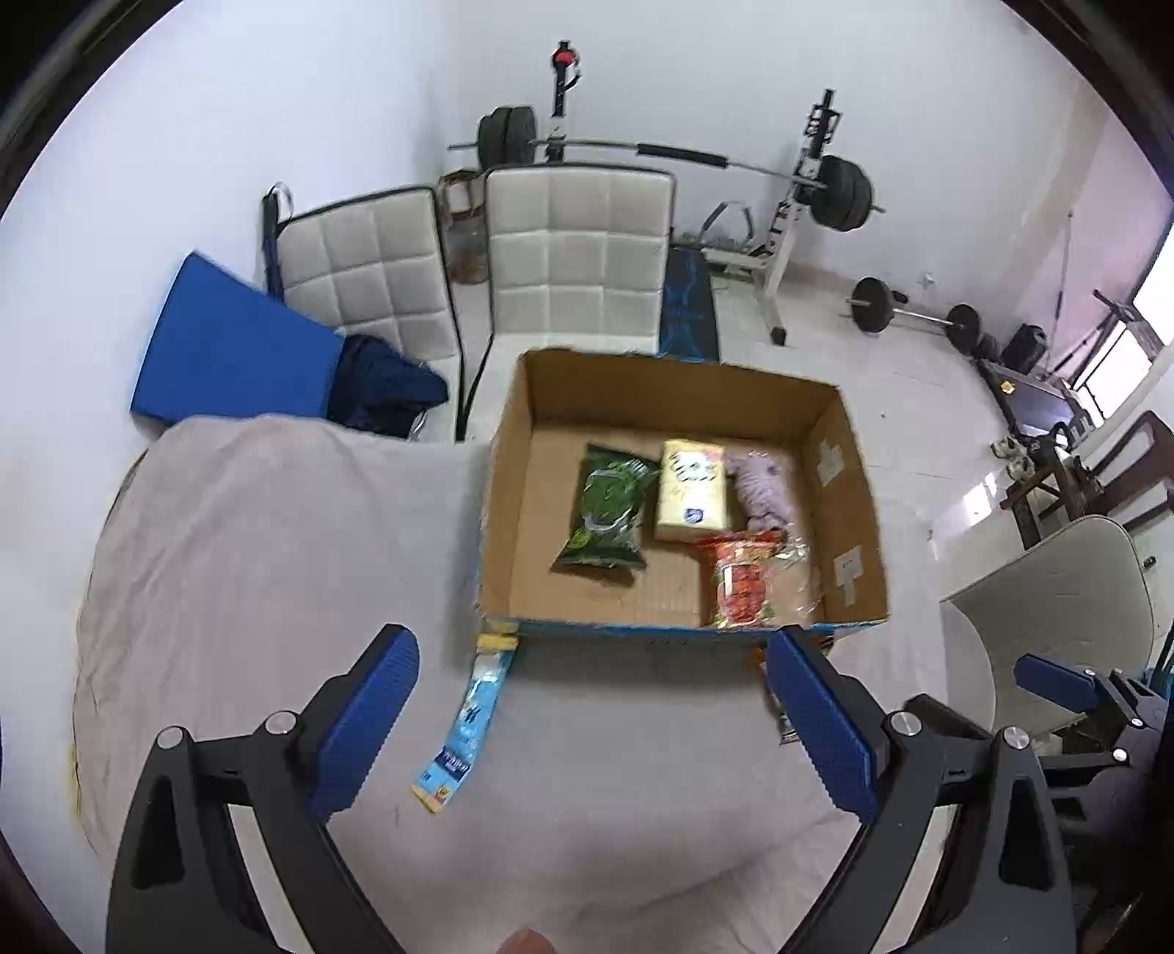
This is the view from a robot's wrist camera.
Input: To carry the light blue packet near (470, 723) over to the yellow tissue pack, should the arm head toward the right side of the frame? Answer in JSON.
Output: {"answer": "yes"}
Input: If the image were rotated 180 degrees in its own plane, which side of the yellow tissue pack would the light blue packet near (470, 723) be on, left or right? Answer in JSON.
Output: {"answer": "right"}
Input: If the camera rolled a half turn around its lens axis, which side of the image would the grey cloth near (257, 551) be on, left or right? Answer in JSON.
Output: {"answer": "right"}
